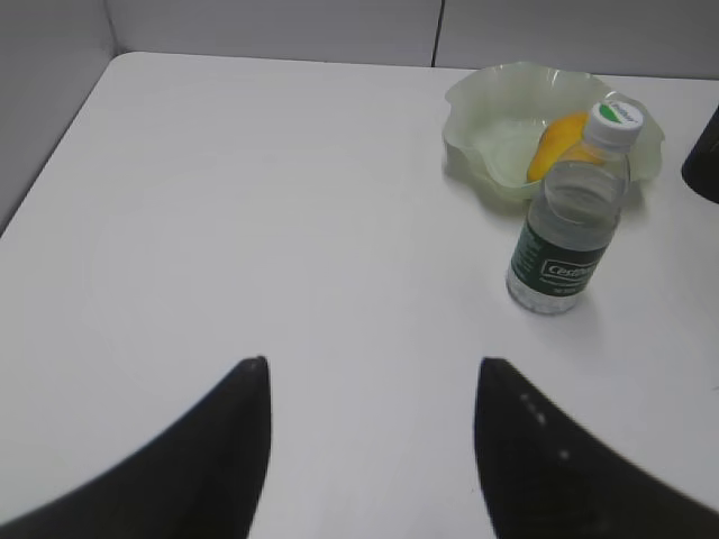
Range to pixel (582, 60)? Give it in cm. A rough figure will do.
Approx. 70 cm.

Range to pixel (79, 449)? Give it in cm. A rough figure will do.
Approx. 35 cm.

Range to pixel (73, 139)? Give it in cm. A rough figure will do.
Approx. 56 cm.

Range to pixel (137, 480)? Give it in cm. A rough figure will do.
Approx. 7 cm.

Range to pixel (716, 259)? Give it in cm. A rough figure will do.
Approx. 50 cm.

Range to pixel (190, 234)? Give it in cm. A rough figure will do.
Approx. 48 cm.

